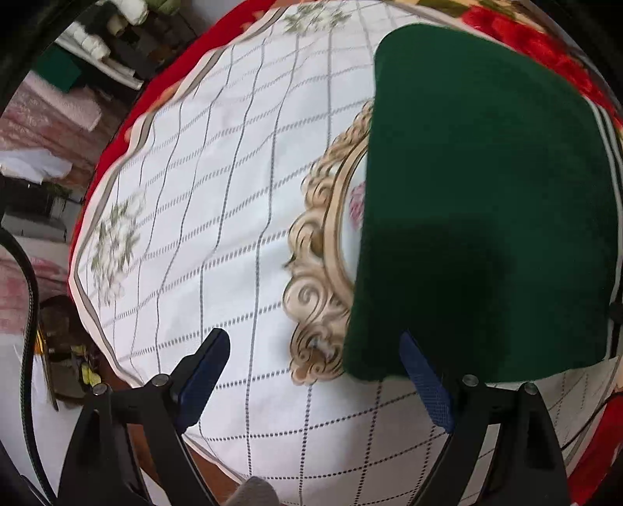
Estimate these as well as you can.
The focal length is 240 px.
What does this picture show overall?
A two-fingered gripper is held over a white, grid-patterned cloth with ornate printed decoration and a dark green piece of fabric lying on it, with a cluttered room in the background.
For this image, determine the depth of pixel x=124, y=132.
~0.296 m
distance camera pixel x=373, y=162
~0.164 m
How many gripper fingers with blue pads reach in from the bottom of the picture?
Two
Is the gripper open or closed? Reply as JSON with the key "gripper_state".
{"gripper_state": "open"}
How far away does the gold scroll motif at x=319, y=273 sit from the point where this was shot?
~0.182 m
